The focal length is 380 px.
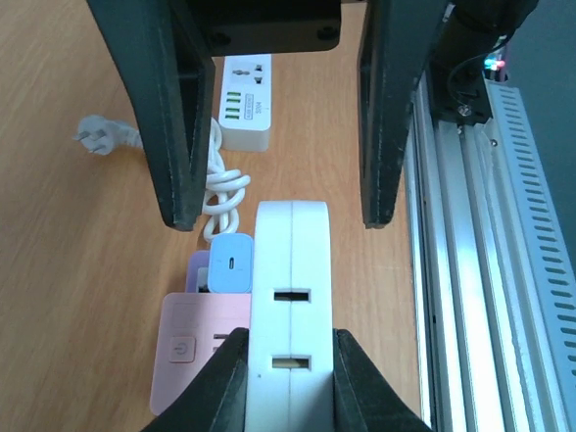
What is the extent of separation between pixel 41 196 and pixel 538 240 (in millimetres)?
451

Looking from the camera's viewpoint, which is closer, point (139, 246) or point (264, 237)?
point (264, 237)

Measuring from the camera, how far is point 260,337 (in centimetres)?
7.5

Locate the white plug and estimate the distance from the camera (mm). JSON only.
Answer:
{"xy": [100, 135], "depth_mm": 325}

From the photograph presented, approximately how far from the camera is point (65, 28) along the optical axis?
1.432 ft

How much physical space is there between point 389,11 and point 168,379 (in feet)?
0.585

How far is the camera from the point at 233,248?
0.241 m

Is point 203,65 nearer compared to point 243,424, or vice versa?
point 243,424

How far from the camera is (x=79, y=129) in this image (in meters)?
0.327

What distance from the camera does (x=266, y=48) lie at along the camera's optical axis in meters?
0.148

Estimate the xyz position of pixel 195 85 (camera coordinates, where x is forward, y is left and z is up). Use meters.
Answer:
(0.131, 0.032, 0.045)

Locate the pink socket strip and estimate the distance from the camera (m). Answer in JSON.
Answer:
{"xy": [184, 360], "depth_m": 0.188}

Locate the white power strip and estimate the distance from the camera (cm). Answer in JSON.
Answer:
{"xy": [248, 99], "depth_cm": 37.1}

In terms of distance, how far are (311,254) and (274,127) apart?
332 mm

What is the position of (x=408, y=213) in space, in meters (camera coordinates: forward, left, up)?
(0.364, -0.114, 0.003)

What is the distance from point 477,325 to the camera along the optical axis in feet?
1.025

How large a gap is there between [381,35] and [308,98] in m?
0.351

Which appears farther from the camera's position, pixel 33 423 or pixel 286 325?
pixel 33 423

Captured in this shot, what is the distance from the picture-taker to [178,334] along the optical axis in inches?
7.65

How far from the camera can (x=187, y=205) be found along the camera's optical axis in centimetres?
10.7
